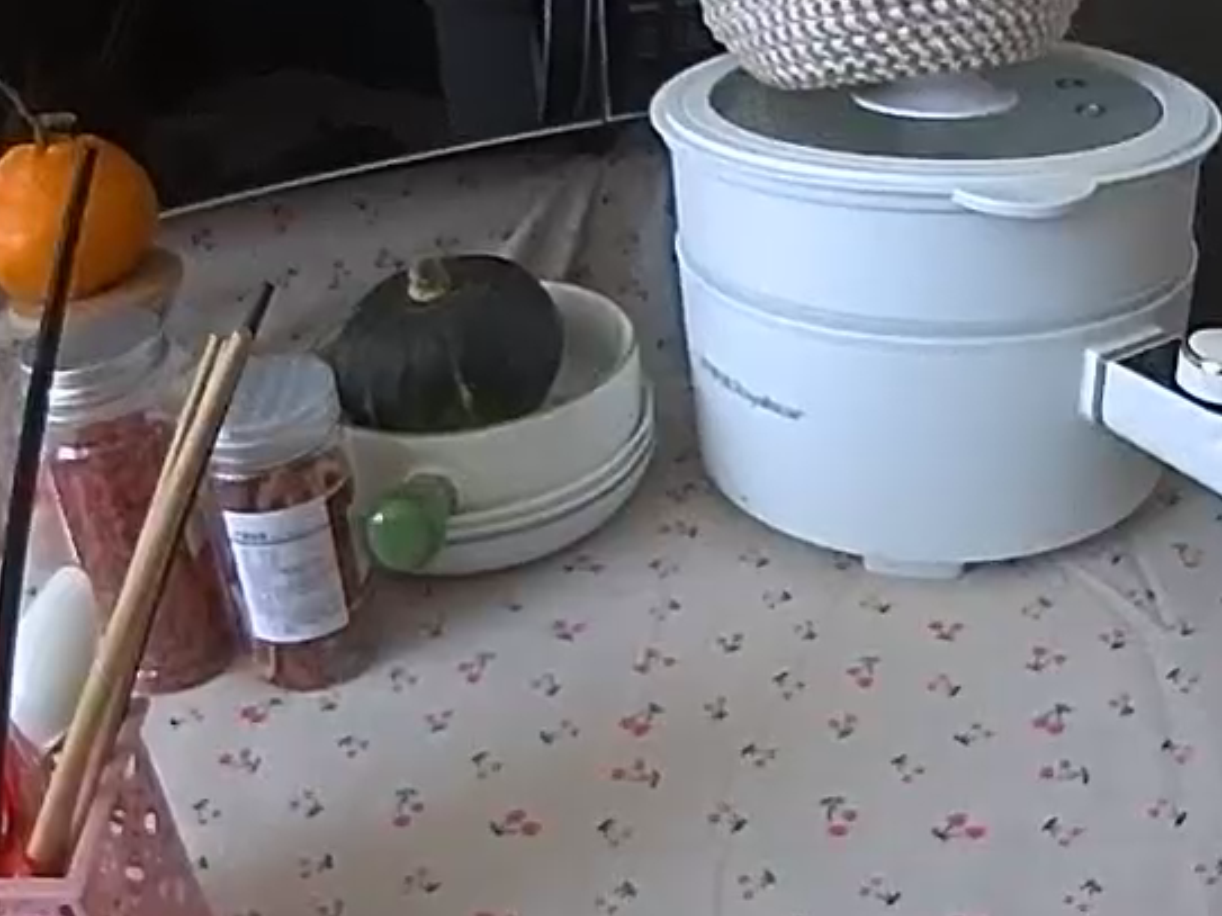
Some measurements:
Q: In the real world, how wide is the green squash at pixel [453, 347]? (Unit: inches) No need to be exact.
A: 4 inches
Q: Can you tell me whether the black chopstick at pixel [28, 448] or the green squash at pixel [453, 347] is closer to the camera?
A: the black chopstick
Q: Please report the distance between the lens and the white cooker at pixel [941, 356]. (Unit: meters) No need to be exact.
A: 0.51 meters
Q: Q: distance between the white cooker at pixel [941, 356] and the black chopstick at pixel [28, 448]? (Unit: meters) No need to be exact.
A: 0.32 meters
